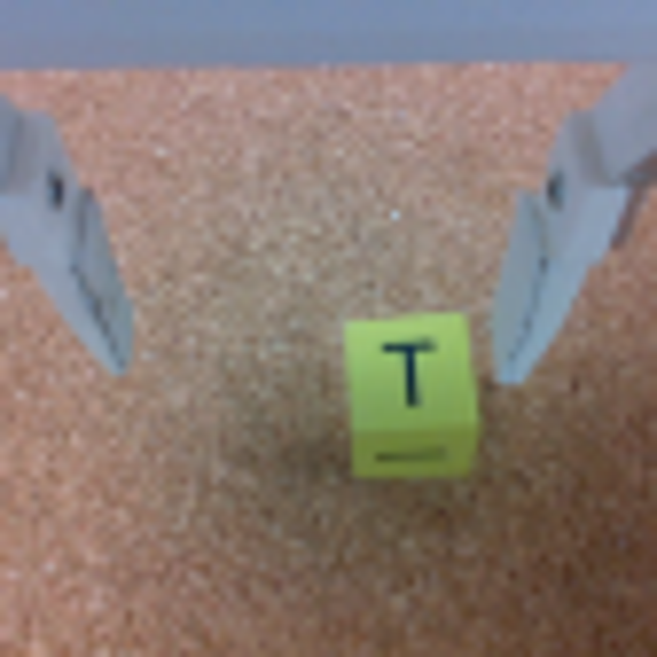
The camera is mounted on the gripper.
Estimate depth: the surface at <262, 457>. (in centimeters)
24.8 centimeters

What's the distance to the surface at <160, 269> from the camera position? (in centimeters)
28.7 centimeters

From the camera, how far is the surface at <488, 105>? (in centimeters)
32.4 centimeters

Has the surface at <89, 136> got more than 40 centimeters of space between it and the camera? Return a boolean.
false

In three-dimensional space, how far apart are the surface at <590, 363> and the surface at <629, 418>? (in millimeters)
21 millimeters

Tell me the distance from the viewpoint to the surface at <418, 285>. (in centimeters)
28.0 centimeters

